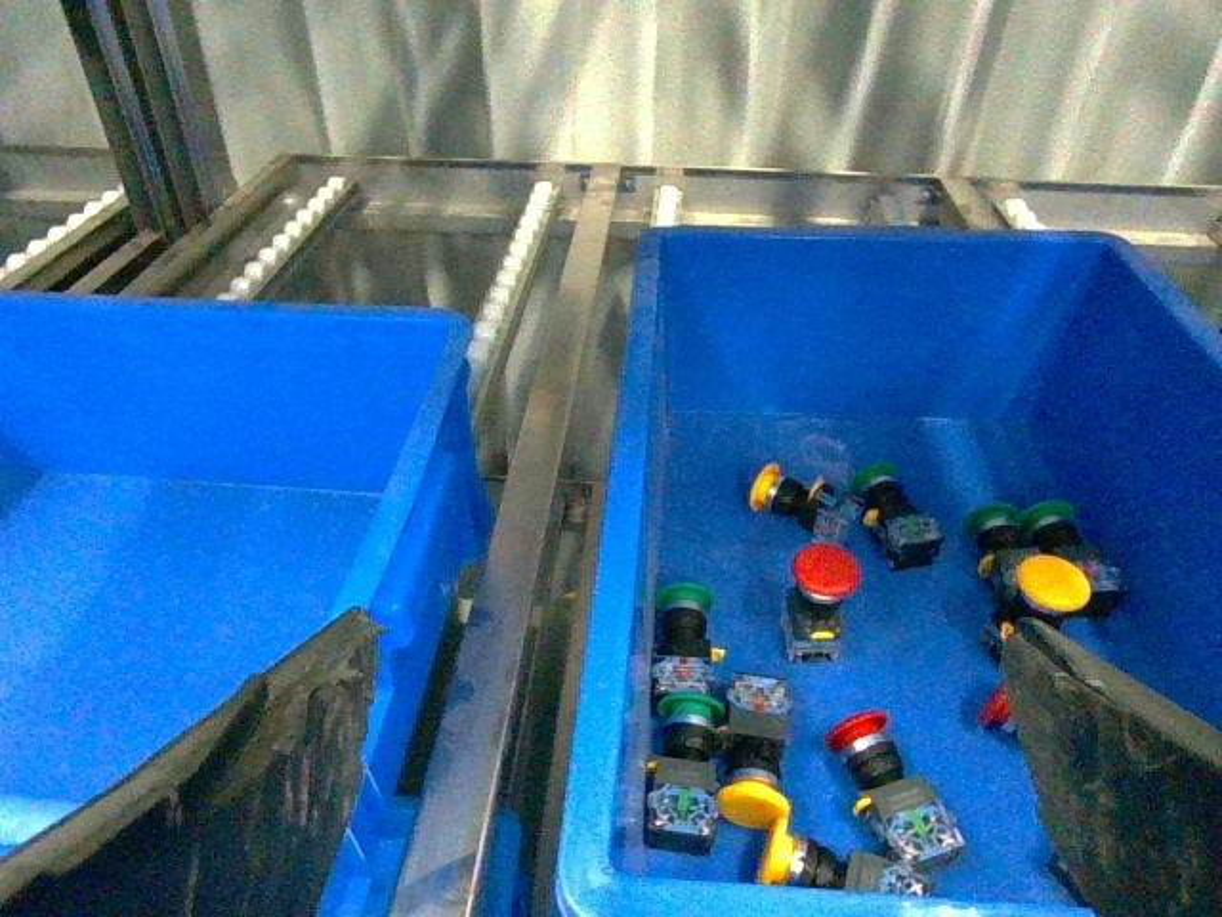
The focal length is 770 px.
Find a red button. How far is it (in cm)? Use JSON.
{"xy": [825, 570], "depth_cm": 48.2}
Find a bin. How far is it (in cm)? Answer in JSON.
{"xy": [627, 574], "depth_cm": 33.9}
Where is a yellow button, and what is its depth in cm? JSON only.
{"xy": [772, 490], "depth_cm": 59.2}
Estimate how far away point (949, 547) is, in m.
0.56
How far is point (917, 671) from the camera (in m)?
0.48
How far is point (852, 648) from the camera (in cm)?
49.7
